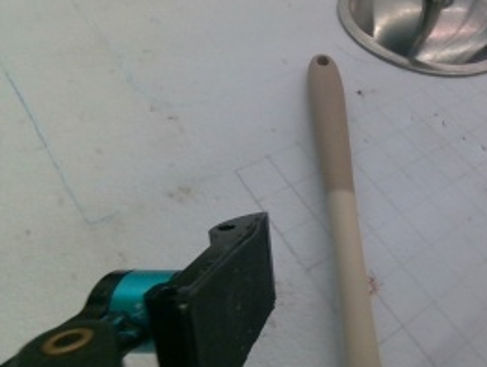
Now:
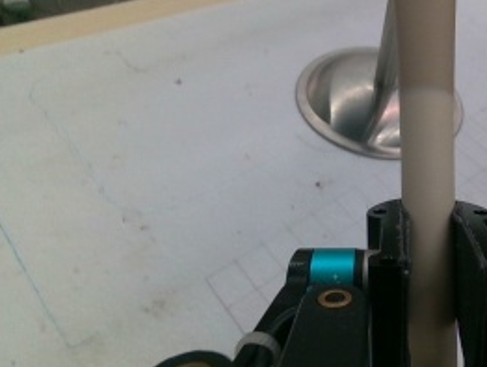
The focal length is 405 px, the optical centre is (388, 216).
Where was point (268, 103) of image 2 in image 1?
[308, 14]
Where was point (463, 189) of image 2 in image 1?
out of view
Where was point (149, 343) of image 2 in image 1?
[172, 227]
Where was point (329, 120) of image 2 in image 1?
[373, 33]
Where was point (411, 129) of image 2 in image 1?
moved
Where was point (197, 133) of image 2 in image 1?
[233, 35]
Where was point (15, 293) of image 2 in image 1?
[34, 167]
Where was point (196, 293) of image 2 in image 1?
[224, 183]
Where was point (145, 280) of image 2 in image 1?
[171, 166]
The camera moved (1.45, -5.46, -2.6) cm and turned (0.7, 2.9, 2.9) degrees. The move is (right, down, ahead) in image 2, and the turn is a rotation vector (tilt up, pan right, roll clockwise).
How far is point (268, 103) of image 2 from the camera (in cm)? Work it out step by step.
In image 1: (308, 14)
Lens distortion: small
With the camera's turn undone = (308, 14) rotated by (-0.7, -2.9, -2.9) degrees = (277, 23)
Disparity in y = 23 − 103 = -80 px
Pixels from centre = 23 − 216 = -193 px
Depth = (focal length × move down − pixels from centre × move ahead) / disparity = (405 × (-5.46) − (-193) × (-2.6)) / (-80) = (-2211.3 − 501.8) / (-80) = -2713.1 / (-80) = 33.9 cm
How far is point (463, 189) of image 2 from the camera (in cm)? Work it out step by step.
In image 1: out of view, so can't triangulate
Depth by eye ≈ 31.6 cm
